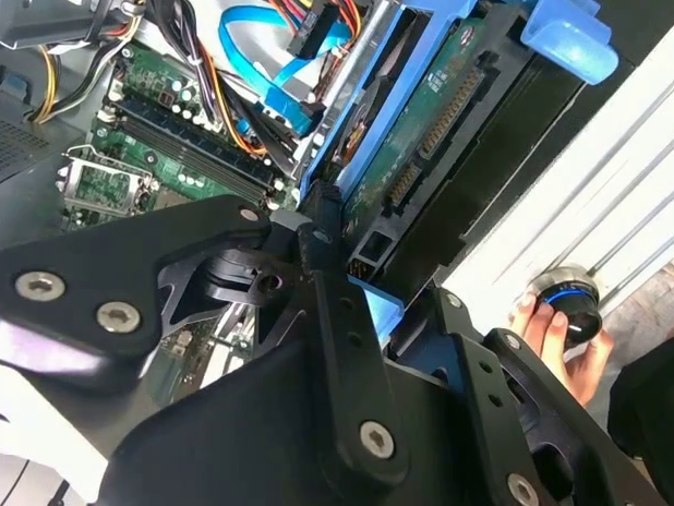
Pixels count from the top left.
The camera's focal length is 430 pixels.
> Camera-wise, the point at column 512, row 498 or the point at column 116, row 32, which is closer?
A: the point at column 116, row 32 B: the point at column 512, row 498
B: the point at column 512, row 498
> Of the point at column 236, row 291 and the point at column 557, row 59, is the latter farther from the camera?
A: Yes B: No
B: No
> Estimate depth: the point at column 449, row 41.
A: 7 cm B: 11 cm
B: 11 cm
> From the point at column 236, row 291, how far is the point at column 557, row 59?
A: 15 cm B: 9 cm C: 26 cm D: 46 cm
B: 9 cm
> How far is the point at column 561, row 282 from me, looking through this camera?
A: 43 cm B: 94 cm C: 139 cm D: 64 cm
A: 43 cm
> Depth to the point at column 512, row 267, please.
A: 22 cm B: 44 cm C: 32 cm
B: 44 cm
